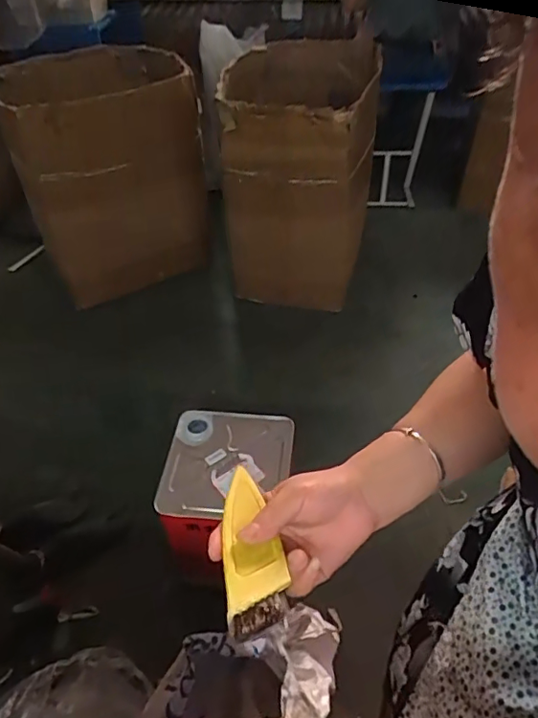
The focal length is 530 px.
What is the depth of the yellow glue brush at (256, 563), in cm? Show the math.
Edges: (239, 465), (252, 637)
Real span across the view ≈ 12.9 cm
Span in the image = √((252 - 239)² + (637 - 465)²) = 172 px
Distance = focal length × real span / span in the image = 530 × 12.9 / 172 = 39.8 cm
